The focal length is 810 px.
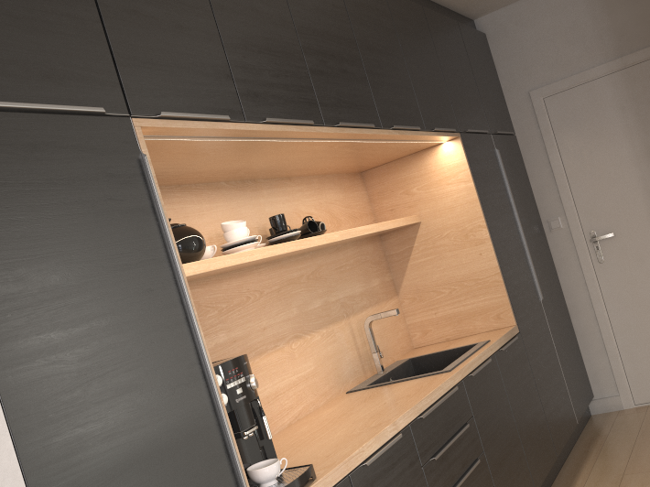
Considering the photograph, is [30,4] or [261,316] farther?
[261,316]

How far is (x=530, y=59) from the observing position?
208 inches

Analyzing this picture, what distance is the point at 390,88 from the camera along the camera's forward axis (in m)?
3.58

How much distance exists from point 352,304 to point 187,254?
5.05 ft

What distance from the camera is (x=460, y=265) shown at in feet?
14.3

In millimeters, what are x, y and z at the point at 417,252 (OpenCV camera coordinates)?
(507, 49, 4451)

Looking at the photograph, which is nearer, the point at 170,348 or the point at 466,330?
the point at 170,348

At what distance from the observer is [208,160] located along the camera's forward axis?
108 inches

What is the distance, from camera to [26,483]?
142 cm

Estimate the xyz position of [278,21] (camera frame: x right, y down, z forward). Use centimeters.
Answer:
(-16, -76, 281)

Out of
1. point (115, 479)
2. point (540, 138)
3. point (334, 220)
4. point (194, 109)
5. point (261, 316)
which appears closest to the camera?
point (115, 479)

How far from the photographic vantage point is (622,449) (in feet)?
14.6

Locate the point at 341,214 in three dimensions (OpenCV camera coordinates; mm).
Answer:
(82, -147, 4188)

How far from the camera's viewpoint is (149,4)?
2.18 meters

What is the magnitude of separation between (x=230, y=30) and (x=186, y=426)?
1.26m

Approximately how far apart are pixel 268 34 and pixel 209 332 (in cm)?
108

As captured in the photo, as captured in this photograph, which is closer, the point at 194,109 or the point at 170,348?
the point at 170,348

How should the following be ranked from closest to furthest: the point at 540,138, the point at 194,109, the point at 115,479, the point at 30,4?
the point at 115,479, the point at 30,4, the point at 194,109, the point at 540,138

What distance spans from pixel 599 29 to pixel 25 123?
13.9ft

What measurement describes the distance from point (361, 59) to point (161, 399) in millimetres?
2012

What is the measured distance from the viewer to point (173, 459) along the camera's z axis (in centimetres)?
176

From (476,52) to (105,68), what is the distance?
351cm

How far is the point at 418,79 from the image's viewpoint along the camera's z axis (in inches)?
156
